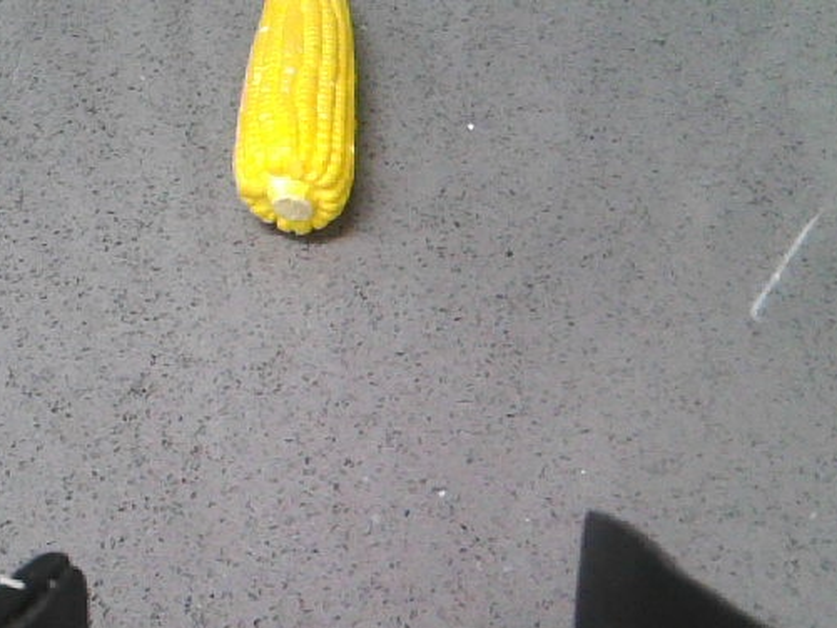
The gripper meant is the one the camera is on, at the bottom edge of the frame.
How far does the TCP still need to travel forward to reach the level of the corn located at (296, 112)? It's 25.9 cm.
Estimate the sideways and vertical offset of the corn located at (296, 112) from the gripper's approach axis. Shift 1.6 cm left and 5.5 cm up.
